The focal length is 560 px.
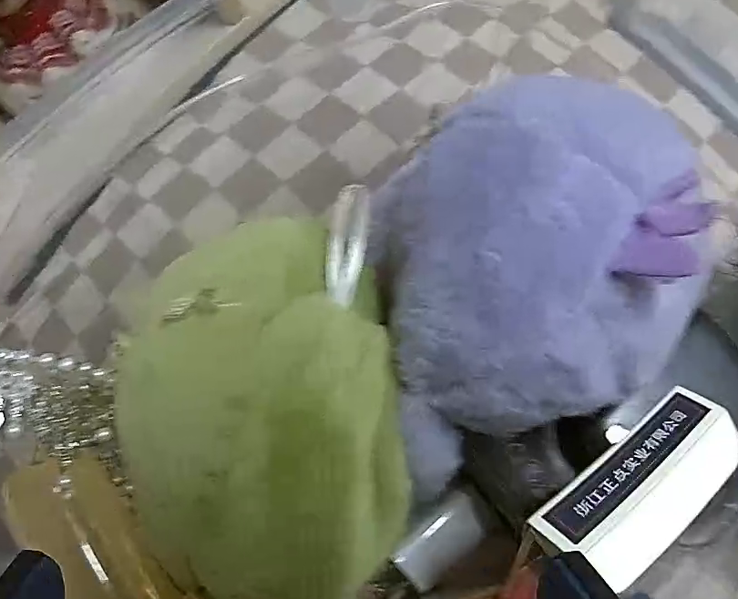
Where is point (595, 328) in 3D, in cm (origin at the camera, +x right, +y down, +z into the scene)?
(5.7, 0.5, 13.4)

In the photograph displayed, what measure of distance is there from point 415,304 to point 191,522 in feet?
0.30

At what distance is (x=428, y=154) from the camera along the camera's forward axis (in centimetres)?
17.0

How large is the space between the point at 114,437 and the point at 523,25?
1.338ft

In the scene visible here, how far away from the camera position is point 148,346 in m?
0.18

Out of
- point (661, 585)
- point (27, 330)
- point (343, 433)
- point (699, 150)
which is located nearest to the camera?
point (343, 433)

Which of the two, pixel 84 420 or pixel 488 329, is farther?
pixel 84 420

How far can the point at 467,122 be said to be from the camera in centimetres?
15.9

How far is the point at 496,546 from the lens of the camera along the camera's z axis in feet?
0.77

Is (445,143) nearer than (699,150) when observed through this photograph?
Yes

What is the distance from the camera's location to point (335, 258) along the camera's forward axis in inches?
7.09

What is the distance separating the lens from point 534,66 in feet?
1.26

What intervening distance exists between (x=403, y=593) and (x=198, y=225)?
0.28 metres

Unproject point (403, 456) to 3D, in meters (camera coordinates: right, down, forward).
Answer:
(0.011, 0.049, 0.171)

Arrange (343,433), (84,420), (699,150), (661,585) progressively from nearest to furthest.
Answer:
(343,433) < (84,420) < (661,585) < (699,150)

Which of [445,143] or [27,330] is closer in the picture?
[445,143]

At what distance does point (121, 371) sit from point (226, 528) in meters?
0.08

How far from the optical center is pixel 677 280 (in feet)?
0.45

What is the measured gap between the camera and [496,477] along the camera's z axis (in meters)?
0.21

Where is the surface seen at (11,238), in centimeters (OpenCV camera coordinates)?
(-31.0, -6.6, 42.4)

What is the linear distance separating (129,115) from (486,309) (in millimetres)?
406

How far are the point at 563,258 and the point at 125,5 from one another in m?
0.48

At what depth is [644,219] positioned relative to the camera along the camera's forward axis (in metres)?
0.13
